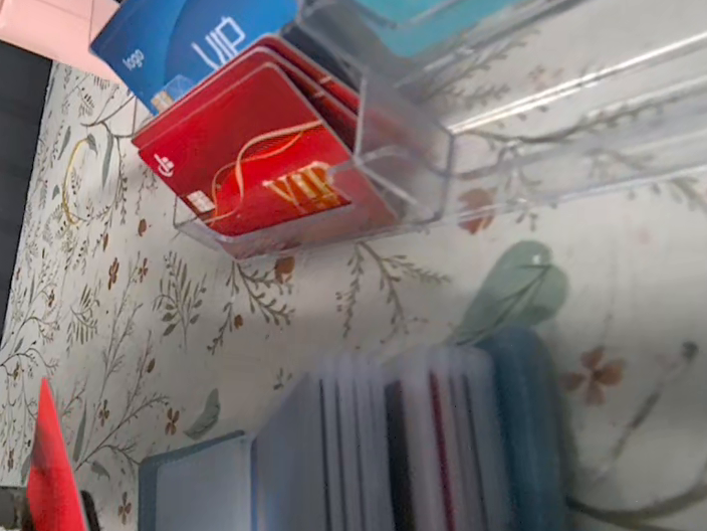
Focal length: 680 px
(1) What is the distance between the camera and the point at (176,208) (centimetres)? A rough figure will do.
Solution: 33 cm.
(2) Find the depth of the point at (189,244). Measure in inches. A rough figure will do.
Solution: 12 in.
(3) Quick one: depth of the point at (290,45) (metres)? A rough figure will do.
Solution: 0.17 m.
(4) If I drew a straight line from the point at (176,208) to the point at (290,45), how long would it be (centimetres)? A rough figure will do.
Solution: 17 cm.
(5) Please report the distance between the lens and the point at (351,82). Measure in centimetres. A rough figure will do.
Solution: 18 cm.
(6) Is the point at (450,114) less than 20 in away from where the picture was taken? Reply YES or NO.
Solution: YES.
